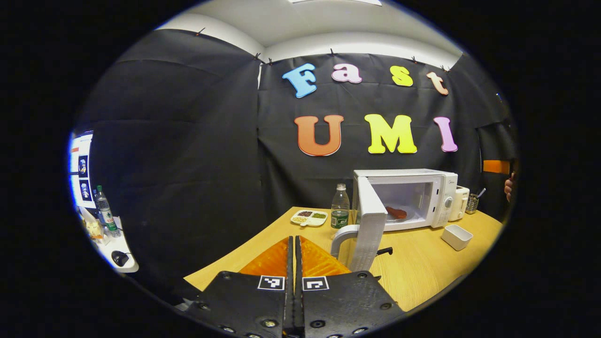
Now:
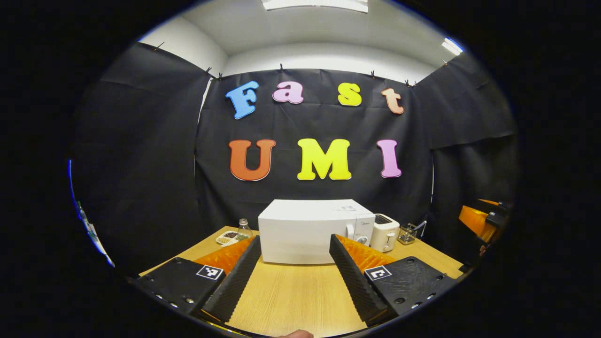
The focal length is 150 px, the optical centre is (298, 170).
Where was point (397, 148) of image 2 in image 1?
[451, 125]
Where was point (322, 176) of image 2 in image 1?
[391, 150]
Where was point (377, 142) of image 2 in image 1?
[434, 119]
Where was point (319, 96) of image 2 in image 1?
[375, 76]
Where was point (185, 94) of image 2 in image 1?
[239, 74]
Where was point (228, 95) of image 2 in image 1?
[285, 76]
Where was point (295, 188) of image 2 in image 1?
[366, 161]
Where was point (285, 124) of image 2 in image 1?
[349, 101]
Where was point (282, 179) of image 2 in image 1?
[352, 153]
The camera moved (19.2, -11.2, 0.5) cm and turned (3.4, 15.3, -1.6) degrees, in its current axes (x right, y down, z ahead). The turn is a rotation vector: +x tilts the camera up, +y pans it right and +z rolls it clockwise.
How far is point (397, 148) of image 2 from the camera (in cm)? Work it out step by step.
In image 1: (451, 125)
Lens distortion: too large to triangulate
Depth by eye ≈ 85.4 cm
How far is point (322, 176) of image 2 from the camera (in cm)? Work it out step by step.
In image 1: (391, 150)
Lens distortion: too large to triangulate
Depth by eye ≈ 87.9 cm
